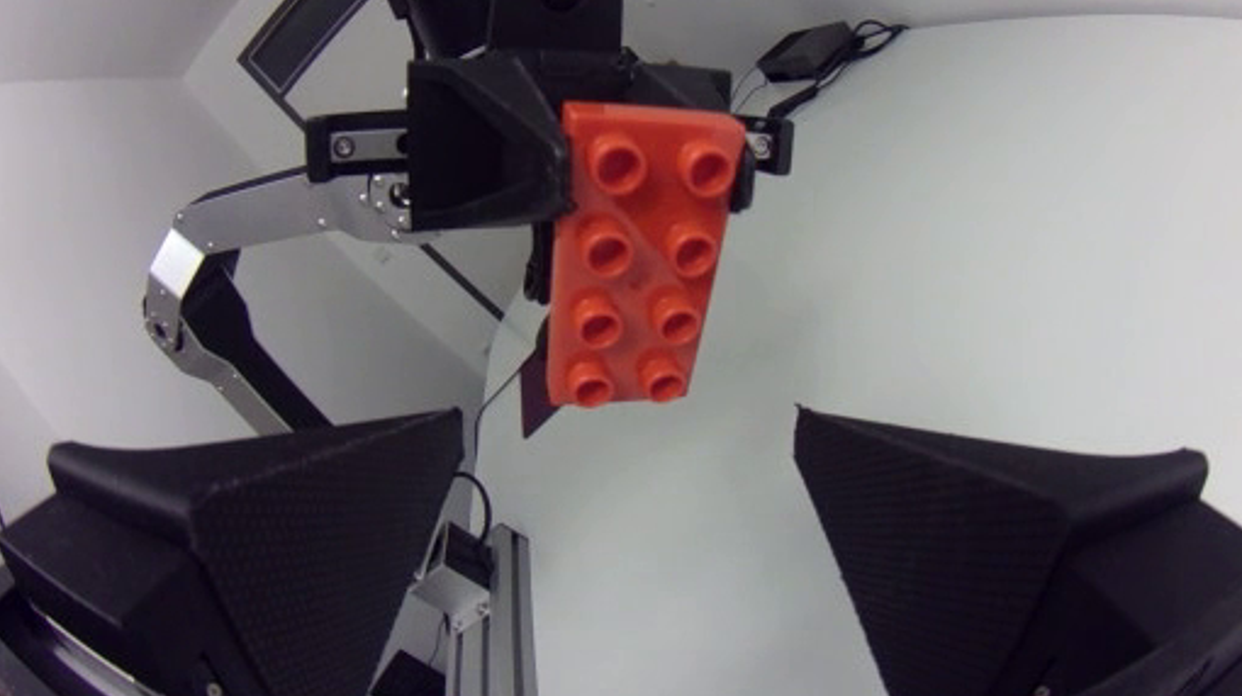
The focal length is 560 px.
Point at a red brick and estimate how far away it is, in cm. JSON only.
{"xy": [646, 261], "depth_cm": 10.5}
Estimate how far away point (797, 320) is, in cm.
48.8
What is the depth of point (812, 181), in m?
0.662
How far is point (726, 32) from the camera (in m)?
1.459
